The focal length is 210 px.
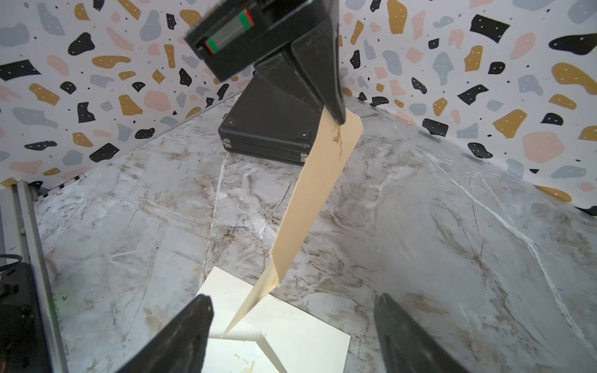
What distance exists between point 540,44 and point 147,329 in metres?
0.694

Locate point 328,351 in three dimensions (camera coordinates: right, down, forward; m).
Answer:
(0.044, 0.199, 0.268)

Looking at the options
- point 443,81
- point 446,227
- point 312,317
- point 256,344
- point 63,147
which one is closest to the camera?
point 256,344

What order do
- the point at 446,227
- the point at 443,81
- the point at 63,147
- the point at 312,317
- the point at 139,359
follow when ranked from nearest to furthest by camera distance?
the point at 139,359 < the point at 312,317 < the point at 446,227 < the point at 443,81 < the point at 63,147

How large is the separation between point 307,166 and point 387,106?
20.60 inches

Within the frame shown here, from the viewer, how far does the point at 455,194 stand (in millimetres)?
396

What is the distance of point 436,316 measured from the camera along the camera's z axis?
11.25 inches

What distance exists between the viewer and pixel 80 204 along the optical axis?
1.339 ft

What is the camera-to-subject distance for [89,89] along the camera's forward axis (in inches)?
17.62

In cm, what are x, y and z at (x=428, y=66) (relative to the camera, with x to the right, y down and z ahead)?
(28.1, -23.2, 43.8)

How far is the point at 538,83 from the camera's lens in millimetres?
342

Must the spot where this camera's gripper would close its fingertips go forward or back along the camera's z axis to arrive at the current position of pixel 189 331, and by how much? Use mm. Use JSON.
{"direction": "back", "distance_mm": 18}

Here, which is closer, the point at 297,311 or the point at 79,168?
the point at 297,311

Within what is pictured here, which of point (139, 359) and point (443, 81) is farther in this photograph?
point (443, 81)

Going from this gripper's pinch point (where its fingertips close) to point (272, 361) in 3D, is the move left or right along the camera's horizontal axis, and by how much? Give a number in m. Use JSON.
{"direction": "left", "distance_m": 0.028}

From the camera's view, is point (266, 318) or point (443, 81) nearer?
point (266, 318)

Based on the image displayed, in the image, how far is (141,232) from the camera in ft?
1.208

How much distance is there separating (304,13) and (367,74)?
527 millimetres

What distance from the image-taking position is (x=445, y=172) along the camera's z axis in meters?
0.426

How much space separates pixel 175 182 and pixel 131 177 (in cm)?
10.1

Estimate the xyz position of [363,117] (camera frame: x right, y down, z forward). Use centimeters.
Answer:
(17.5, -16.0, 53.2)

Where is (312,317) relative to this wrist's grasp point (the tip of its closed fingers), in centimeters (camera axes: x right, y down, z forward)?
(2.4, 12.0, 19.4)

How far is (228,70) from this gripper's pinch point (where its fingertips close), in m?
0.121

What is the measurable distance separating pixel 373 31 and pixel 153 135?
0.616m

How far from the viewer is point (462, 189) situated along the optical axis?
0.401 metres

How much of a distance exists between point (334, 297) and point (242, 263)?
0.147 metres

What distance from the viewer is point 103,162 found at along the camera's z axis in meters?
0.531
